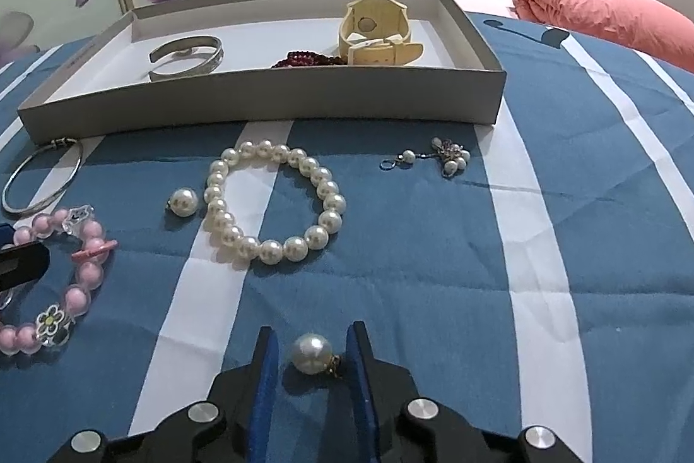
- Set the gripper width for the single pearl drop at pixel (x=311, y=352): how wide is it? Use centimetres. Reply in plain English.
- Roughly 1.3 cm.
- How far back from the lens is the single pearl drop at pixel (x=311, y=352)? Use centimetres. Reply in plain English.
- Looks like 11.8 cm.
